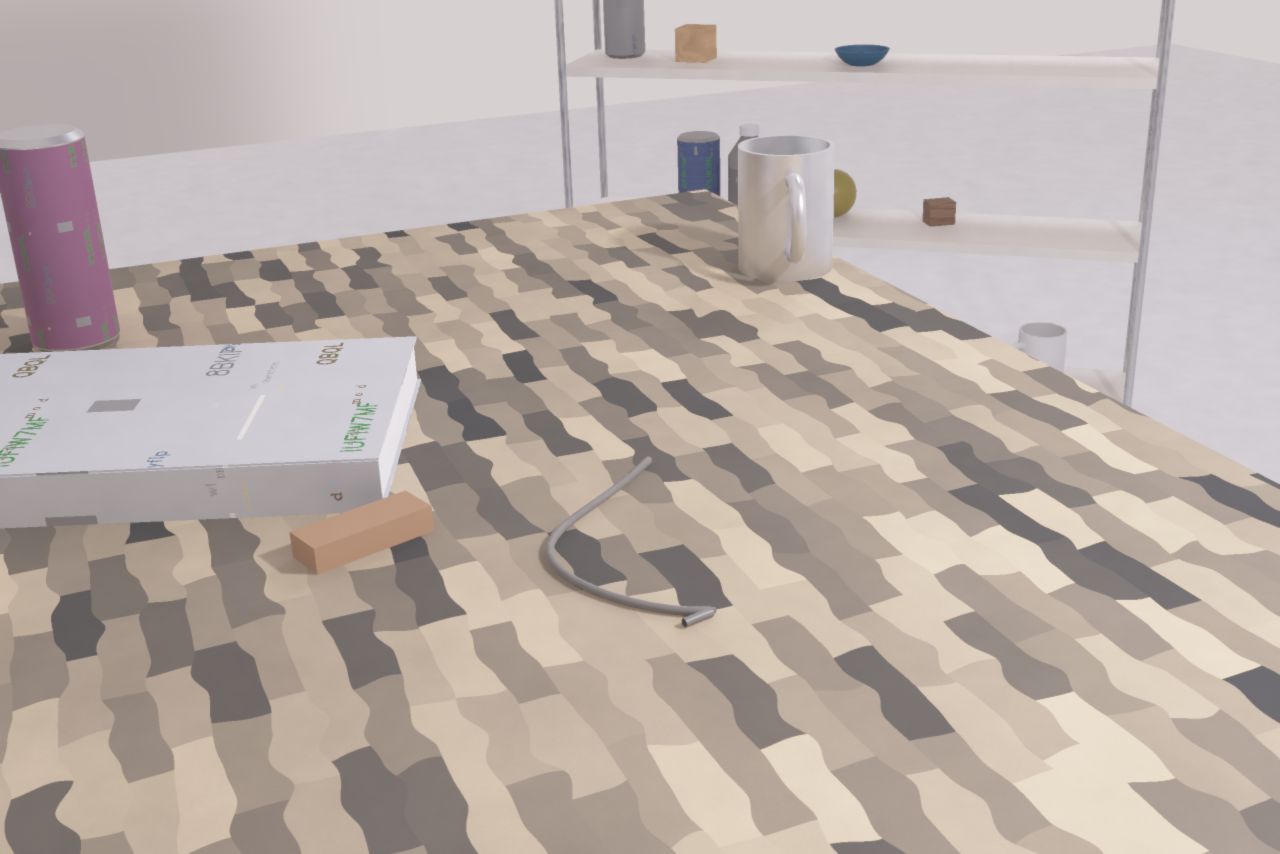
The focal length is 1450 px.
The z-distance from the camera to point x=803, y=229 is 0.942 m.
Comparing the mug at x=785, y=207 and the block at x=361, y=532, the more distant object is the mug.
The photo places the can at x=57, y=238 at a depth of 0.872 m.
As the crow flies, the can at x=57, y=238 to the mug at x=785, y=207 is 0.459 m.
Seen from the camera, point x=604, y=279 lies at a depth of 1.011 m.
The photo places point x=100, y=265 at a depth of 0.898 m.
